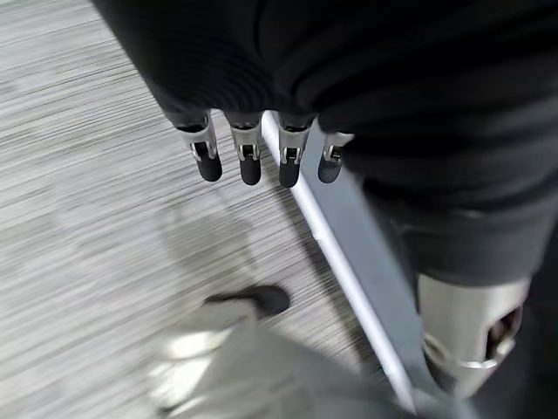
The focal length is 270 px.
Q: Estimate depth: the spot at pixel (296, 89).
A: 6.7 centimeters
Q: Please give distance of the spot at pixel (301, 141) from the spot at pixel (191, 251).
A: 50.7 centimeters
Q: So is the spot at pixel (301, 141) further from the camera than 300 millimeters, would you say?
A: no
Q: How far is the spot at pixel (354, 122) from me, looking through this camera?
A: 6.5 centimeters
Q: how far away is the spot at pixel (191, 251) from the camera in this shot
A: 60.5 centimeters
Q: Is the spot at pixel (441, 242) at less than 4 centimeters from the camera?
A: no
